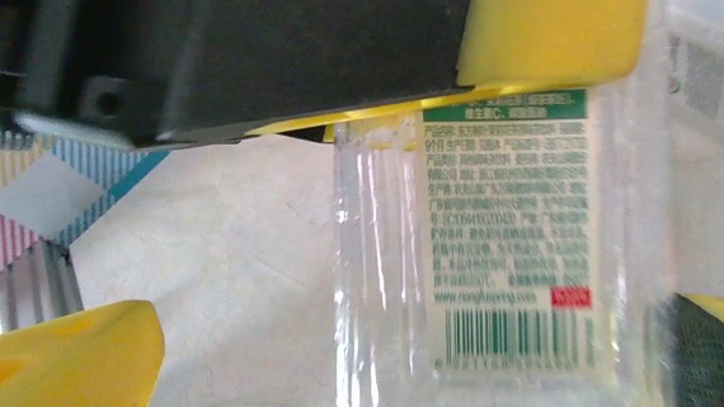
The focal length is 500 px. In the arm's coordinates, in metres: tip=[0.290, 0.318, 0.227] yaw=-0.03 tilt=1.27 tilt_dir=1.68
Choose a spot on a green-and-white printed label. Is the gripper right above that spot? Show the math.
Green-and-white printed label: at (508, 250)
Where the gripper would land: (408, 324)
Error right in the image: about 0.024 m
Error up in the image: about 0.000 m
Image right, in the arm's axes = (cos(yaw), sin(yaw)) = (cos(-0.03), sin(-0.03)) = (1.000, -0.030)
Image up, in the arm's axes = (-sin(yaw), cos(yaw)) = (0.030, 1.000)
Move = error right * image right + error up * image up = 0.024 * (1.000, -0.030) + 0.000 * (0.030, 1.000) = (0.024, -0.001) m
Target = tip + move = (0.290, 0.318) + (0.024, -0.001) = (0.314, 0.317) m
Distance to move = sqrt(0.024^2 + (-0.001)^2) = 0.024 m
Lined up (within 0.02 m)? 0.024 >= 0.02, so no
